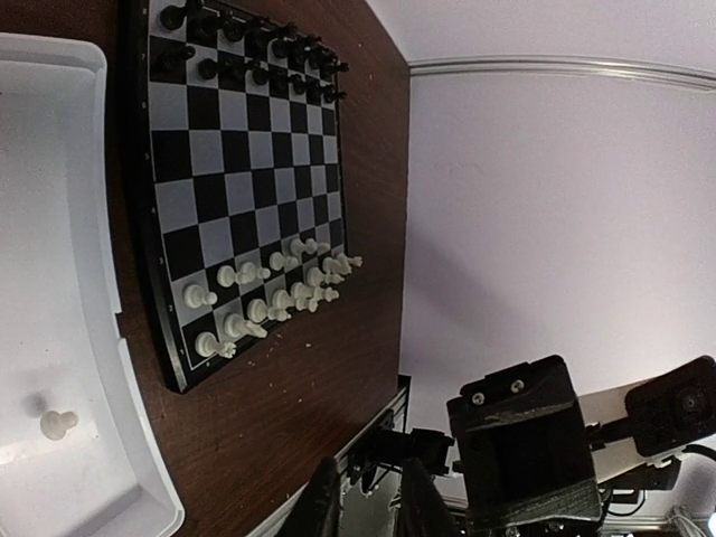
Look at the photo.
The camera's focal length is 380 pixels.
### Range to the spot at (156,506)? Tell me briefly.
Somewhere near 193mm.

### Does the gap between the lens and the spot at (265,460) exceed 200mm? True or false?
True

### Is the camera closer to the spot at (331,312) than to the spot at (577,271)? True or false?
True

